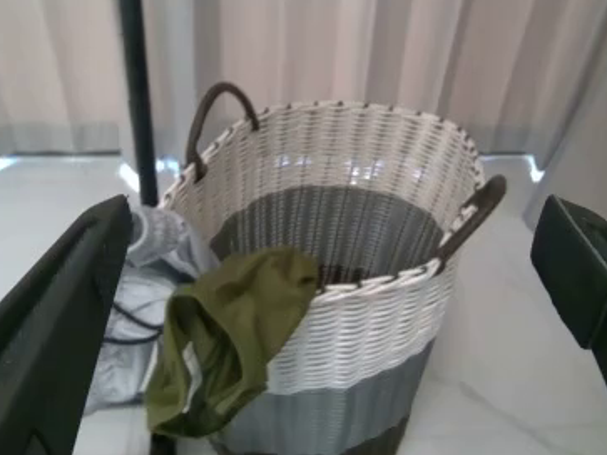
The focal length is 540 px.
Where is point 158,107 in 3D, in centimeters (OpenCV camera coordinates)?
(-37.1, -30.5, 137.2)

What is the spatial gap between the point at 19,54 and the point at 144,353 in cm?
112.8

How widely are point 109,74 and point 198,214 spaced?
0.892 meters

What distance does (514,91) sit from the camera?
4.972 feet

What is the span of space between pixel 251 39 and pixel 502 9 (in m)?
0.631

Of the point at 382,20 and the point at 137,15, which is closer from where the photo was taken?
the point at 137,15

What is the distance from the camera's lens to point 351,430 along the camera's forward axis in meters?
0.630

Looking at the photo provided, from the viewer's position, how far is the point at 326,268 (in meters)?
0.945

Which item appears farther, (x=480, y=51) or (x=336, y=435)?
(x=480, y=51)

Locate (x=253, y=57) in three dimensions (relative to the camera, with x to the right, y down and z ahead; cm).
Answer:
(-12.7, -42.8, 136.1)

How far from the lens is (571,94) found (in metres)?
1.507

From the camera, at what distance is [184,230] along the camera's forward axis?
0.469m

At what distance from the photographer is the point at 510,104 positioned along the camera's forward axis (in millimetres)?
1543

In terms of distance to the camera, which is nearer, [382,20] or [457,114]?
[382,20]

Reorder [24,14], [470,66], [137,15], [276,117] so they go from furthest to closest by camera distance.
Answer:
1. [470,66]
2. [24,14]
3. [276,117]
4. [137,15]

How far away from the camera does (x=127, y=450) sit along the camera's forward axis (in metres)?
0.810

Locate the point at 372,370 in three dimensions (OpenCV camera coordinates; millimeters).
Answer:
(70, 147, 557)

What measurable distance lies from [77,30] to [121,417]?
0.925 m

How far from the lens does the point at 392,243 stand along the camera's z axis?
0.907 meters

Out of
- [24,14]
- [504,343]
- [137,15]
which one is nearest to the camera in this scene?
[137,15]

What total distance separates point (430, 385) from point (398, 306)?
50.4 centimetres

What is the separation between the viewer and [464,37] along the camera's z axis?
137.9 centimetres

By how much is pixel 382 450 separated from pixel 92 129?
1.138 metres
